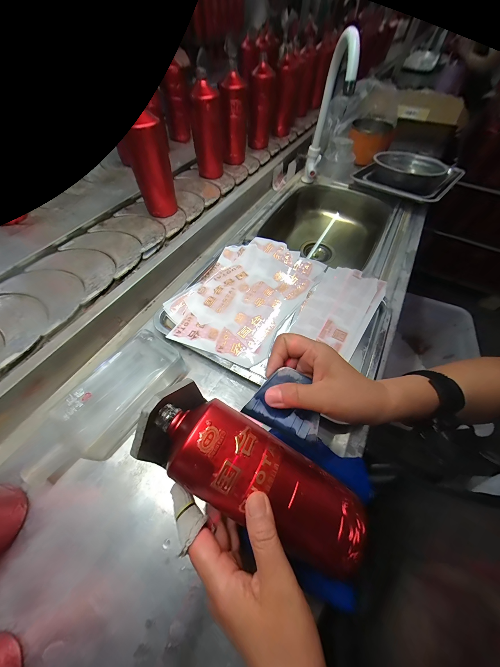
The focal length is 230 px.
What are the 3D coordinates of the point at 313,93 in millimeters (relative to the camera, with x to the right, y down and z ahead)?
(253, -957, 925)

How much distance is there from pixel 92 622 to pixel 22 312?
0.46 metres

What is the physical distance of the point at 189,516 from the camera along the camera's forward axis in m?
0.20

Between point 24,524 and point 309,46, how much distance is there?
4.834 feet

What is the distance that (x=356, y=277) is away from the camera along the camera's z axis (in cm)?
47.3

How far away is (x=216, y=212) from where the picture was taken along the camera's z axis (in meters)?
0.60

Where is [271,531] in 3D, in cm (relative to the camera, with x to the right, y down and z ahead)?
(1.6, 15.1, 17.6)

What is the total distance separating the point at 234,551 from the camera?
0.21 metres

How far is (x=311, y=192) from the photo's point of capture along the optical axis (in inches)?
29.74

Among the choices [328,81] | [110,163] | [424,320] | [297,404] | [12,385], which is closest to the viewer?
[297,404]

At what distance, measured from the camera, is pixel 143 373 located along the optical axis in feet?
1.11

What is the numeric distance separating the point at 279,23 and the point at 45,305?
2.18 metres

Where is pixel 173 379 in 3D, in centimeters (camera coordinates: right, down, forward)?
(-12.3, 7.4, 37.1)

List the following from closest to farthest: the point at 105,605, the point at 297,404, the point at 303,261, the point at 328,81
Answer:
the point at 297,404 < the point at 105,605 < the point at 303,261 < the point at 328,81

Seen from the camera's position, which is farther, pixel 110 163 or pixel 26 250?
pixel 110 163

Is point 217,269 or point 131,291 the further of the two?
point 217,269

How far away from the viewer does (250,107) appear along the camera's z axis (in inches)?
29.40

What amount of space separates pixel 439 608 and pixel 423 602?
0.01 meters

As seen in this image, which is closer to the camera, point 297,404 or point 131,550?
point 297,404

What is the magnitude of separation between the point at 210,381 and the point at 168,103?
36.73 inches

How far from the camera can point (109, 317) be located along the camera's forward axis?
42.9 cm

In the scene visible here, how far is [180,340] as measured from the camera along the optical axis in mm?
395

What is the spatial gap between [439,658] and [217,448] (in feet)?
0.73
